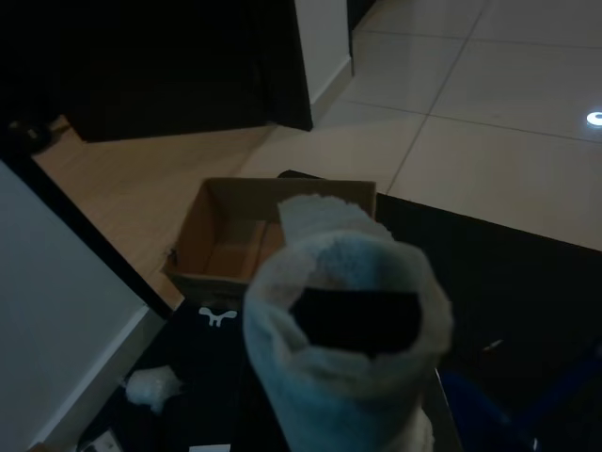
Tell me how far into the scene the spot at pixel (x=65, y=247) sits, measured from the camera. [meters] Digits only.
0.643

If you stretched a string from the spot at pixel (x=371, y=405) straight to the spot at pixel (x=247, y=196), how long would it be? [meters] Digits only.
0.943

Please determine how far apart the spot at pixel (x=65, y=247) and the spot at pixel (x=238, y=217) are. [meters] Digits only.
0.521

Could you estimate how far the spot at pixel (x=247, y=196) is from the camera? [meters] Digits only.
1.028

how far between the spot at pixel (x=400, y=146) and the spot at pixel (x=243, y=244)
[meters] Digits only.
0.660

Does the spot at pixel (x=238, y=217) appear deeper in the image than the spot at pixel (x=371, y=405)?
Yes

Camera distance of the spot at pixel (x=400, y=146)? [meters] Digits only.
1.333

